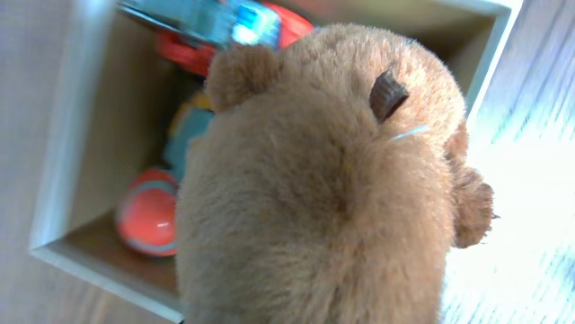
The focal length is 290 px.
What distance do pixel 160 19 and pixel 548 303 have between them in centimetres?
32.0

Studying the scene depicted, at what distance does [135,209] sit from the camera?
17.6 centimetres

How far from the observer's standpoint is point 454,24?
0.140 metres

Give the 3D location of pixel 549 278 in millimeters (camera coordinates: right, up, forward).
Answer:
(188, -84, 209)

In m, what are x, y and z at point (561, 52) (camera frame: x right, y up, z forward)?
(0.182, 0.073, 0.193)

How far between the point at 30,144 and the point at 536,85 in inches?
16.76

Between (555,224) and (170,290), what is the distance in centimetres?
26.1

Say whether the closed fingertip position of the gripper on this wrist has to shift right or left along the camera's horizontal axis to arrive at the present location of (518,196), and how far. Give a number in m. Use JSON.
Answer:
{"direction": "right", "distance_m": 0.166}

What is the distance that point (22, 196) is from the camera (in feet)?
0.932

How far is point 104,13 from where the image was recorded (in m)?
0.155

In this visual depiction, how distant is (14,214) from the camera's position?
0.945 feet

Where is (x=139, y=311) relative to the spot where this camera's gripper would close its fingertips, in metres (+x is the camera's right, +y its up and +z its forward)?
(-0.141, -0.108, 0.179)

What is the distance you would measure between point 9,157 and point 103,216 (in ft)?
0.550

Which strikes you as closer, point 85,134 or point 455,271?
point 85,134

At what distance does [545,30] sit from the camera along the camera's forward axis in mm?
193

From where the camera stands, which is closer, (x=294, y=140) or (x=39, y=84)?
(x=294, y=140)

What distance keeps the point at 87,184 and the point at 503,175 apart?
0.929 feet

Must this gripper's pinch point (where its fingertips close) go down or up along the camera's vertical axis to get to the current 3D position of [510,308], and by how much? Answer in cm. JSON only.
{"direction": "down", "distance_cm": 7.5}

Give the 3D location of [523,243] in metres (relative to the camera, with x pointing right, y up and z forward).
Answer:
(0.170, -0.059, 0.209)

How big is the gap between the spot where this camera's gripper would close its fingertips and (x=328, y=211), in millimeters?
47

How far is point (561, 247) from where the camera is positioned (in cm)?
20.5

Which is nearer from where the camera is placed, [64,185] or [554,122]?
[64,185]

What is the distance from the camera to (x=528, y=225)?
0.208 metres

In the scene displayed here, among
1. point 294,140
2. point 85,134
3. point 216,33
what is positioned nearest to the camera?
point 294,140

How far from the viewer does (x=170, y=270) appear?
0.179m

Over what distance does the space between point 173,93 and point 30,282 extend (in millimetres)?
255

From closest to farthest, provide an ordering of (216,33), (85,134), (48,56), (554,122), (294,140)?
(294,140), (216,33), (85,134), (554,122), (48,56)
